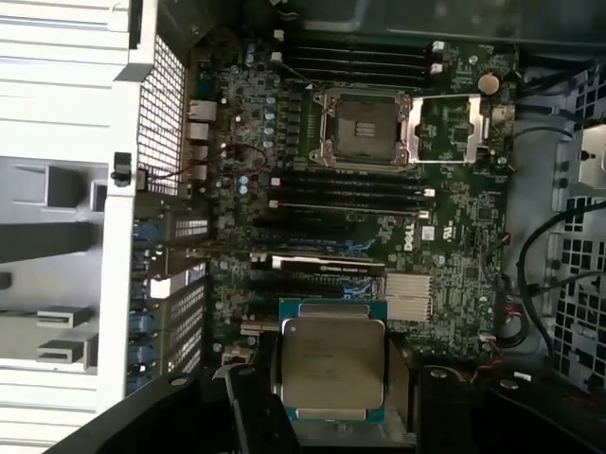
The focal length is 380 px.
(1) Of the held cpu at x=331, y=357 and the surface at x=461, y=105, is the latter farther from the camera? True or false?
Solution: True.
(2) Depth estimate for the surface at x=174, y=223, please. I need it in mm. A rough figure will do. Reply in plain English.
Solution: The distance from the camera to the surface at x=174, y=223 is 266 mm.
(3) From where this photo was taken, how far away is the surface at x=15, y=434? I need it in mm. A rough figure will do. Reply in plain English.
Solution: The camera's distance to the surface at x=15, y=434 comes out to 400 mm.
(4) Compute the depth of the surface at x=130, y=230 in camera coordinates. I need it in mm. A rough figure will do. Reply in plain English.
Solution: The camera is separated from the surface at x=130, y=230 by 212 mm.
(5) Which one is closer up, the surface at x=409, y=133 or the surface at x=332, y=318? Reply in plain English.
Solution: Between the surface at x=332, y=318 and the surface at x=409, y=133, the nearer to the camera turns out to be the surface at x=332, y=318.
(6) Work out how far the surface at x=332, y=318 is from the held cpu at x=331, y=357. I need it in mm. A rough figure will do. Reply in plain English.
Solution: Going straight from the surface at x=332, y=318 to the held cpu at x=331, y=357 covers 17 mm.
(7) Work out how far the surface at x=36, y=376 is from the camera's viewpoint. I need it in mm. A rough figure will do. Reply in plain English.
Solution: The estimated depth of the surface at x=36, y=376 from the camera is 397 mm.
